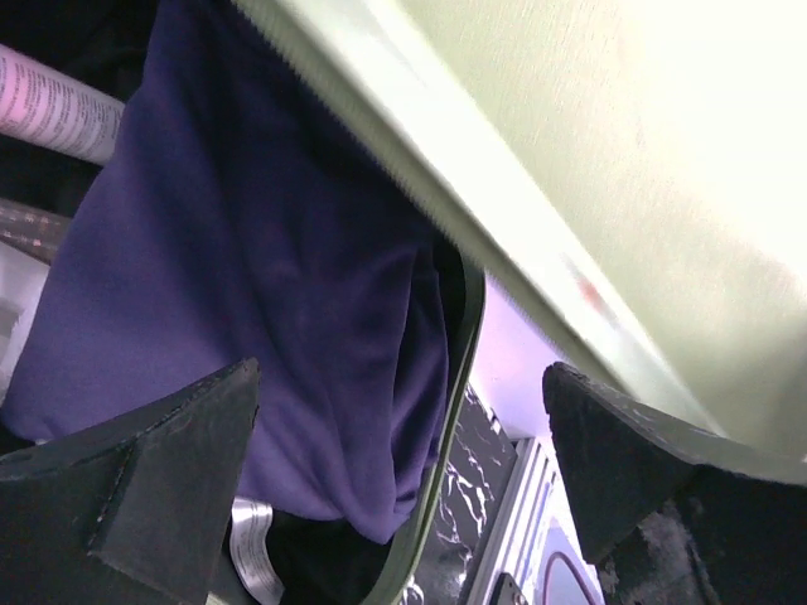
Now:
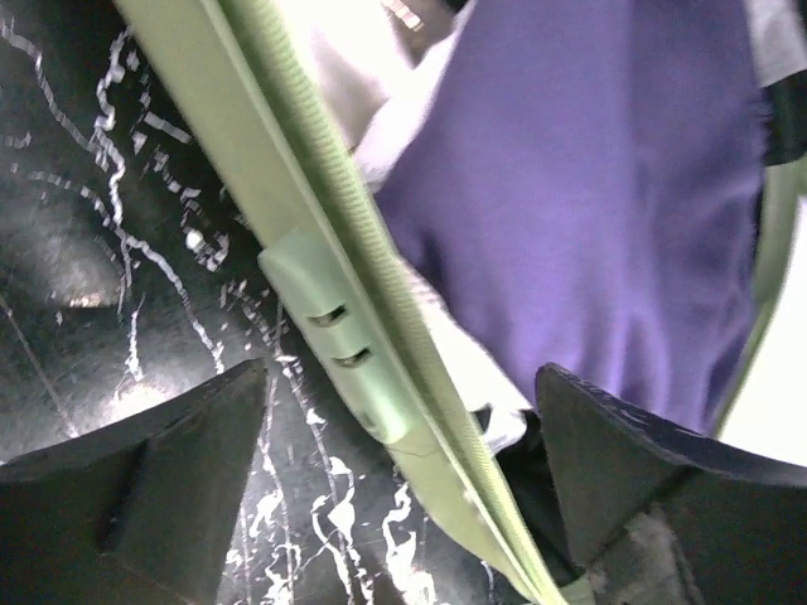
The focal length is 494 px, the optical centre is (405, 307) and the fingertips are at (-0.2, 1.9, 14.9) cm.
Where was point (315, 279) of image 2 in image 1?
out of view
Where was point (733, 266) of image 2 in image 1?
[401, 315]
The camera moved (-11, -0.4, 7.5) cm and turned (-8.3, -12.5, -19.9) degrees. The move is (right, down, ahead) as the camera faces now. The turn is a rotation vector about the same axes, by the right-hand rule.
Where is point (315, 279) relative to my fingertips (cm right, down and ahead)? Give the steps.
In image 1: out of view, so can't triangulate
Estimated depth ~ 13.6 cm
Right of the camera = (x - centre x) * depth / focal length = (315 - 405) * 13.6 / 494 = -2.5 cm
Down from the camera = (y - centre y) * depth / focal length = (279 - 307) * 13.6 / 494 = -0.8 cm
From the fingertips = (right, down, depth) - fingertips = (-2.5, -0.8, 13.6) - (-0.2, 1.9, 14.9) = (-2.3, -2.7, -1.3) cm
If I closed now, would that point be between the fingertips? no
